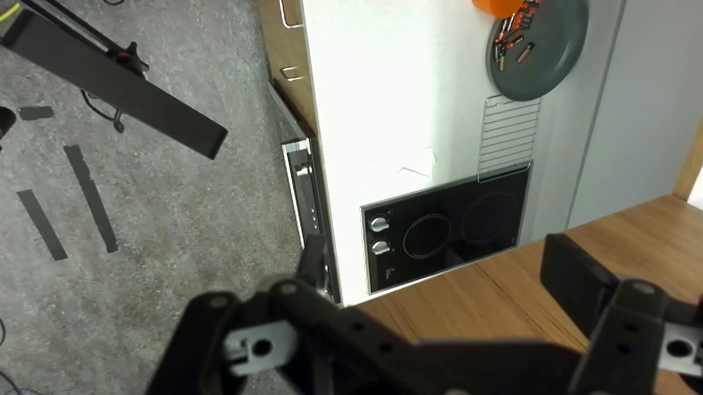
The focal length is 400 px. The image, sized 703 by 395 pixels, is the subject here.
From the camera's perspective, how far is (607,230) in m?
0.656

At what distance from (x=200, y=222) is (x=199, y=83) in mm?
641

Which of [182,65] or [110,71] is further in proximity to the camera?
[182,65]

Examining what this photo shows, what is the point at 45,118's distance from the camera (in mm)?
1428

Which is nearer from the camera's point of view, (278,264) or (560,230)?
(560,230)

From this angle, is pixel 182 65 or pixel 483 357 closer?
pixel 483 357

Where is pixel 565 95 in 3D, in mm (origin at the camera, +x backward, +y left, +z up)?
(-1001, -528, 256)

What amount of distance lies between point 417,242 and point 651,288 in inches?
39.47

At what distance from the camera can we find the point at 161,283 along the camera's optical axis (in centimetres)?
191.6

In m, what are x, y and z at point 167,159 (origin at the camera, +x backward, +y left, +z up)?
(-1.636, 0.752, 0.158)

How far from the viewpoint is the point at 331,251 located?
3.504 feet

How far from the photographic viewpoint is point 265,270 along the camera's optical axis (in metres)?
2.096

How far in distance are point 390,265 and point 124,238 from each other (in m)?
1.254

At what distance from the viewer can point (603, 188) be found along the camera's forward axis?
3.194 ft

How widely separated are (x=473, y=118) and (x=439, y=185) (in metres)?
0.183

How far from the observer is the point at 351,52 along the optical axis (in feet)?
2.563

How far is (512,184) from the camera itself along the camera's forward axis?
1.115 meters

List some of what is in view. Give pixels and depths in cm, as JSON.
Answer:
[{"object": "wooden cabinet", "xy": [489, 297], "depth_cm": 51.5}, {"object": "black cooktop", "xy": [439, 227], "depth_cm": 110.7}]
